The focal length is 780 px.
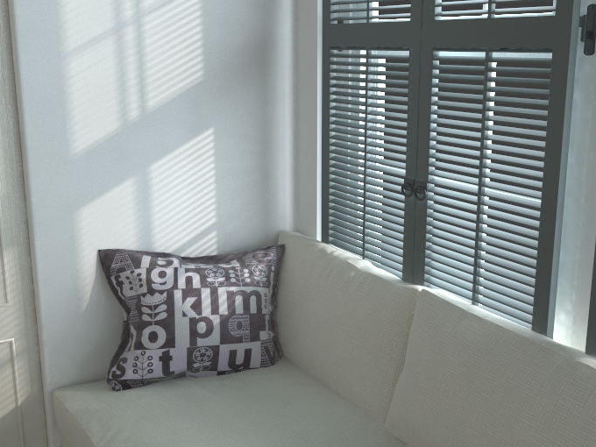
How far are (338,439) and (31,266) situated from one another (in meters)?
0.94

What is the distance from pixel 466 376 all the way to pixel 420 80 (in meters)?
0.69

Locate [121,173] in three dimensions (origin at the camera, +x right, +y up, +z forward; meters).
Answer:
(-0.48, 0.14, 2.11)

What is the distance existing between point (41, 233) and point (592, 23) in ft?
4.63

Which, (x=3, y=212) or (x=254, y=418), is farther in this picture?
(x=3, y=212)

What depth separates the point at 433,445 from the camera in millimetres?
1660

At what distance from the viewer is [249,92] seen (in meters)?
2.26

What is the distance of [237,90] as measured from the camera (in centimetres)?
224

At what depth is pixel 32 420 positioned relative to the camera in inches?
85.0

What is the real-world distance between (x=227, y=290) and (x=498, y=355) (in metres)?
0.84

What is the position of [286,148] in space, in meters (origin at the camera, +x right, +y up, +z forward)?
(-0.04, 0.23, 2.36)

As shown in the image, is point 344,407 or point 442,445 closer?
point 442,445

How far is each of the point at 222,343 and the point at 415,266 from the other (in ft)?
1.89

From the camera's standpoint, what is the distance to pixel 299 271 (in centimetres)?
221

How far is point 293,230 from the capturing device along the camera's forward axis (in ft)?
7.96

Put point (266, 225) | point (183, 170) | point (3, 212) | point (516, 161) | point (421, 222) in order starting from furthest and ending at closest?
point (266, 225) → point (183, 170) → point (3, 212) → point (421, 222) → point (516, 161)

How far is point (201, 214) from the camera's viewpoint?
2257 mm

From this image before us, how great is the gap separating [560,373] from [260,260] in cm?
102

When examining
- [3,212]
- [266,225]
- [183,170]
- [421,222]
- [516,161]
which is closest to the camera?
[516,161]

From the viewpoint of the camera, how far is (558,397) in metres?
1.40

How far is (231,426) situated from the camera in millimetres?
1828

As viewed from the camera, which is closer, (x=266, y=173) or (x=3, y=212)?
(x=3, y=212)

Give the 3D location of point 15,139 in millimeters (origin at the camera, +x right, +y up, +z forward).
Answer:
(-720, 213, 1994)
